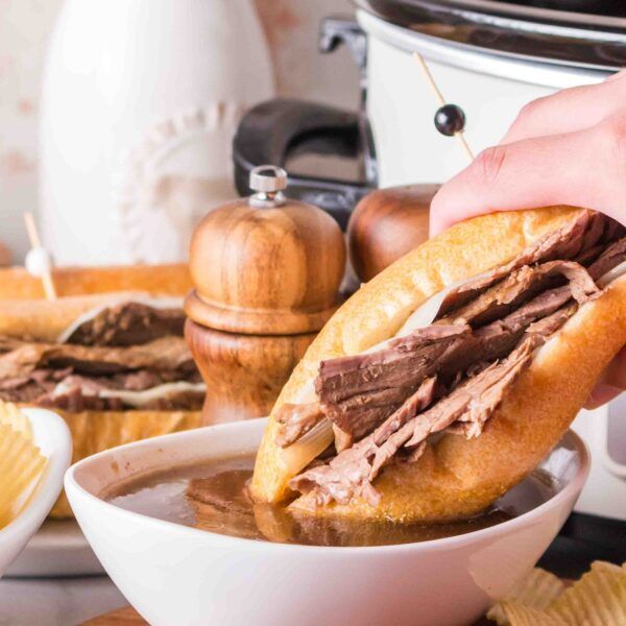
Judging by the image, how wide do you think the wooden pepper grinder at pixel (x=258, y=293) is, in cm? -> 5.1
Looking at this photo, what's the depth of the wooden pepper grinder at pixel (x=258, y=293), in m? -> 0.666
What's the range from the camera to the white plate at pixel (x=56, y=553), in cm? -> 65.2
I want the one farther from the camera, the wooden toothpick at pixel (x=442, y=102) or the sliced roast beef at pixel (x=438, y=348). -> wooden toothpick
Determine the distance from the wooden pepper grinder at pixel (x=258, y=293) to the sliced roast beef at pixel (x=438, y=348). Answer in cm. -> 11.8
